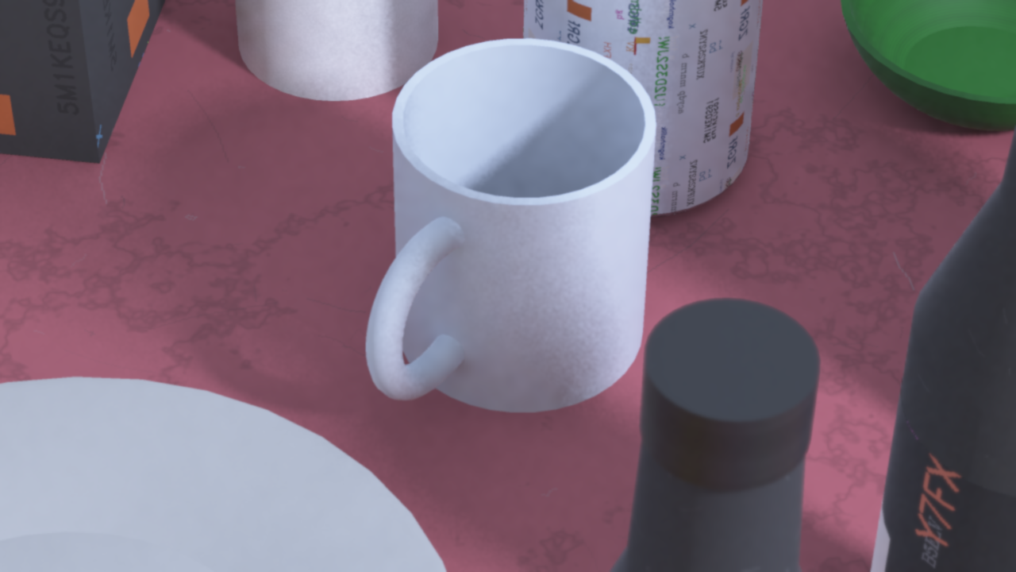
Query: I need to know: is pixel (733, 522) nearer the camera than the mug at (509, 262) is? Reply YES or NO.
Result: YES.
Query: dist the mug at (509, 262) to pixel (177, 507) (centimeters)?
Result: 11.5 cm.
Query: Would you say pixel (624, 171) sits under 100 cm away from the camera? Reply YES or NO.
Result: YES.
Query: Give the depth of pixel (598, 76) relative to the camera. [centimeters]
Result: 74.1 cm.
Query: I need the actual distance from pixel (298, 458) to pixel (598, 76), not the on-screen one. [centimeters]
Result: 14.2 cm.
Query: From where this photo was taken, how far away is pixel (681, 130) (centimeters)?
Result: 78.2 cm.
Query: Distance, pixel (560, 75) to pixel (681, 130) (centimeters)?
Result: 5.3 cm.
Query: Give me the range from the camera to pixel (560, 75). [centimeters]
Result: 74.8 cm.
